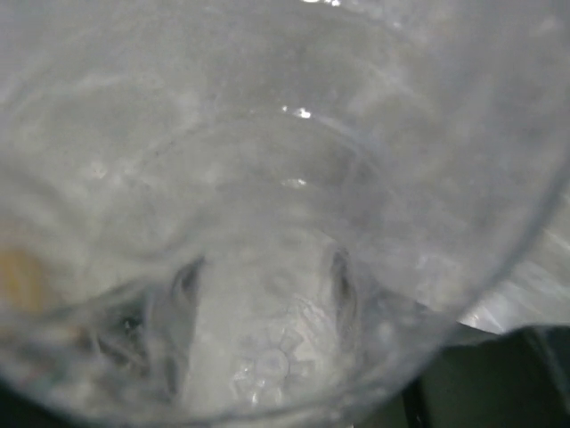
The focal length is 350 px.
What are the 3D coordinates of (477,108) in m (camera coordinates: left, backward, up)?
(-0.134, -0.239, 0.075)

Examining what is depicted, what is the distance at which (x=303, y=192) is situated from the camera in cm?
27.2

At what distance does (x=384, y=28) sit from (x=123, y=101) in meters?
0.237

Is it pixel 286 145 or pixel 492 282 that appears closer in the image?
pixel 492 282

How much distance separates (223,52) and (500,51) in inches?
8.23

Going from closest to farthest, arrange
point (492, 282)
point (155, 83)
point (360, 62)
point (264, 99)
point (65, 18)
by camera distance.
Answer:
point (492, 282) → point (360, 62) → point (264, 99) → point (155, 83) → point (65, 18)

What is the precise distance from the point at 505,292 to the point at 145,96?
33.2 cm

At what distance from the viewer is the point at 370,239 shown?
26.2cm

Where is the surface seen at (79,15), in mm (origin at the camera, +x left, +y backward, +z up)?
(200, -337, 196)

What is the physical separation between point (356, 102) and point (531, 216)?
144 millimetres

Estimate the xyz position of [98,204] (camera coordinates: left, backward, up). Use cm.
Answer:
(18.0, -33.6, 1.1)

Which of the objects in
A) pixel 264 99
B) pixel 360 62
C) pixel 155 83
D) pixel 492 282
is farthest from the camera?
pixel 155 83

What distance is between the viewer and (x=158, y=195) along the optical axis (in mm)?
315

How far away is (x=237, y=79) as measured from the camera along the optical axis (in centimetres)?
29.1

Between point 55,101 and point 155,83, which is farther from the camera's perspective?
point 55,101

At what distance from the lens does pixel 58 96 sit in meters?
0.347

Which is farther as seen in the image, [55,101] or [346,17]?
[55,101]

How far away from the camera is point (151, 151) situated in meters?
0.317

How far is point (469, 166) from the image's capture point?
0.242m

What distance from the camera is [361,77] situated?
26.1cm

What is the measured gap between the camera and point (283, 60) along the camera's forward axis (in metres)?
0.279

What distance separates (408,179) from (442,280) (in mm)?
76

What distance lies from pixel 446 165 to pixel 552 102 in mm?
75
